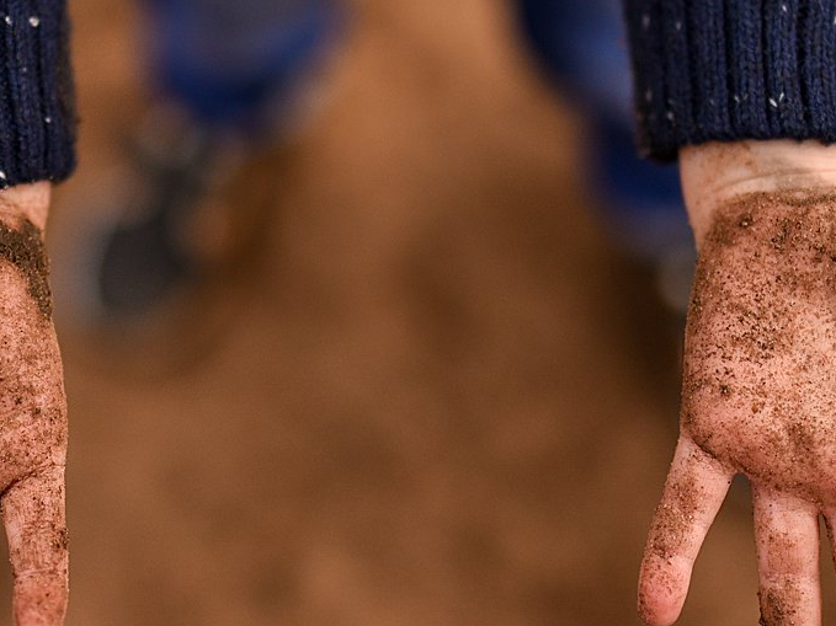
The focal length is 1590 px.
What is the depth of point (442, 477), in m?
0.679
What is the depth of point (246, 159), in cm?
72.4
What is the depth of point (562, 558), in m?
0.662
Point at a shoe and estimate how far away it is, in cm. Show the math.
Pixel: (160, 224)
Endpoints: (92, 326), (223, 129)
Span in the image = sqrt((223 - 92)^2 + (326 - 129)^2) = 237 px
True span ≈ 10.6 cm
Distance = focal length * true span / span in the image = 1590 * 10.6 / 237 = 71.1 cm
